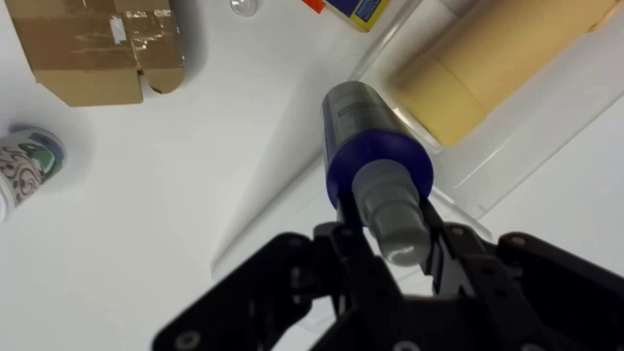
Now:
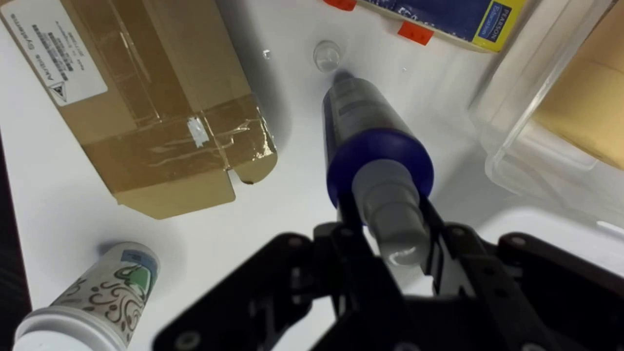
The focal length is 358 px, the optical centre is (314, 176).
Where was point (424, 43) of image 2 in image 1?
[318, 11]
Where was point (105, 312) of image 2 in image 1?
[1, 167]
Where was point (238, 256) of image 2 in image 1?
[141, 165]
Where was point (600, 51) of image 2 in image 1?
[438, 48]
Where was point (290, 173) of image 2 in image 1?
[199, 98]
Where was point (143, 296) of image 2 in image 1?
[42, 173]
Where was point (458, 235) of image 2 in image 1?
on the gripper
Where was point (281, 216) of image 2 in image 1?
[185, 135]
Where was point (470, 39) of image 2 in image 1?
[348, 15]
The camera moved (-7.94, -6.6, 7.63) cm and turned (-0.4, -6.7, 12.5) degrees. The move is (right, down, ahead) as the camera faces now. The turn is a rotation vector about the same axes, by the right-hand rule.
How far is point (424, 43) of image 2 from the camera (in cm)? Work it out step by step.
Same point in image 1: (318, 11)
Lens distortion: small
With the camera's turn undone = (318, 11) rotated by (0.4, 6.7, -12.5) degrees = (323, 6)
Shift in x = 323 − 424 = -101 px
Pixels from centre = 323 − 314 = 9 px
Depth = (focal length × move right − pixels from centre × move ahead) / shift = (358 × (-7.94) − 9 × 7.63) / (-101) = (-2842.52 − 68.67) / (-101) = -2911.19 / (-101) = 28.8 cm
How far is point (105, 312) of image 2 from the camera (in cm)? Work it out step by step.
Same point in image 1: (1, 167)
Lens distortion: small
With the camera's turn undone = (1, 167) rotated by (0.4, 6.7, -12.5) degrees = (73, 223)
Shift in y = 223 − 312 = -89 px
Pixels from centre = 223 − 176 = 47 px
Depth = (focal length × move down − pixels from centre × move ahead) / shift = (358 × (-6.6) − 47 × 7.63) / (-89) = (-2362.8 − 358.61) / (-89) = -2721.41 / (-89) = 30.6 cm
